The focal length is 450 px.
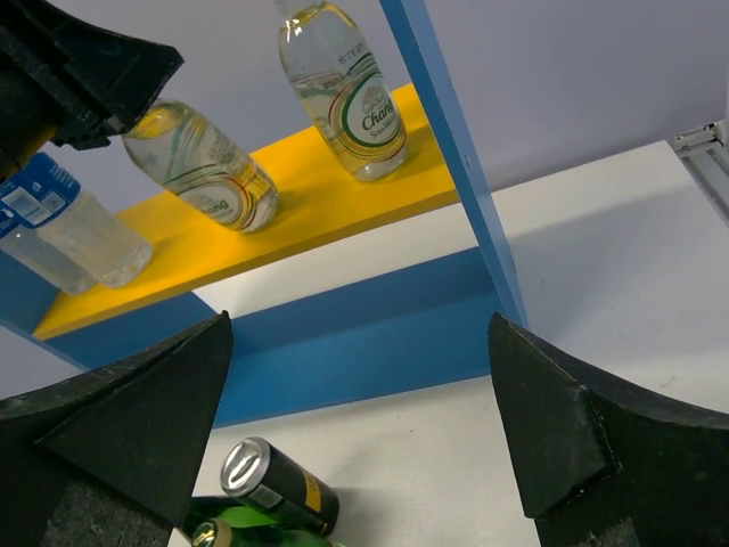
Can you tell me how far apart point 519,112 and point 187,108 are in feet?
1.526

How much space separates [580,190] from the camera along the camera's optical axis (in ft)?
2.113

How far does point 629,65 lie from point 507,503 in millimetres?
548

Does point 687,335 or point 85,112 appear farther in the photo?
point 687,335

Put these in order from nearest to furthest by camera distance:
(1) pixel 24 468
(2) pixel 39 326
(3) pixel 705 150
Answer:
(1) pixel 24 468 → (2) pixel 39 326 → (3) pixel 705 150

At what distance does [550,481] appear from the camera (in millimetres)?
93

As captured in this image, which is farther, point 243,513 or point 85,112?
point 243,513

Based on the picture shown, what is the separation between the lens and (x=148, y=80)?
0.302 meters

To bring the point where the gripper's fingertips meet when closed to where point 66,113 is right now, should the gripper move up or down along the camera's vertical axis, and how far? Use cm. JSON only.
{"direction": "up", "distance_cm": 11.4}

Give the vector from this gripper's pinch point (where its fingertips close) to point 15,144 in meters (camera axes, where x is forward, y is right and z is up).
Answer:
(0.100, -0.196, 0.090)

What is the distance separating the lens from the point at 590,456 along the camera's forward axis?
0.076 meters

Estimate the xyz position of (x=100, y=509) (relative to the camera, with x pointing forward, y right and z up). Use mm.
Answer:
(81, -50, -44)

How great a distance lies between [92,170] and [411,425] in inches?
26.00

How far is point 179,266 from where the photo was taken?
440mm

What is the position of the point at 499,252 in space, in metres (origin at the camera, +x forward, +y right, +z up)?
(0.406, 0.114, 0.017)

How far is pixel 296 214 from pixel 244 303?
46.1 cm

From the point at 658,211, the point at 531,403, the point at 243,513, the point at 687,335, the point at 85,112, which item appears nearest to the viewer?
the point at 531,403

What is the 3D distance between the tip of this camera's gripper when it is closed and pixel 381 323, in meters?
0.492

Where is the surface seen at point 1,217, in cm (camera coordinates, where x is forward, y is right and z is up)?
(42.3, -35.5, 5.2)

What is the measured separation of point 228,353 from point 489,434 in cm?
40.7

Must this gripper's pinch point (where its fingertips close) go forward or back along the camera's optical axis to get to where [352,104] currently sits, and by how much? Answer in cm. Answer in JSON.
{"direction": "forward", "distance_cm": 17.7}

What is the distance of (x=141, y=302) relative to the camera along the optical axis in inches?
17.33

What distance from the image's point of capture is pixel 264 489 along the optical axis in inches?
16.08

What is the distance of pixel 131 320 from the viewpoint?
615mm

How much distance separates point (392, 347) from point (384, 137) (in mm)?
329

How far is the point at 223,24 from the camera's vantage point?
560mm

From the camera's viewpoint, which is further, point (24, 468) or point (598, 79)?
point (598, 79)
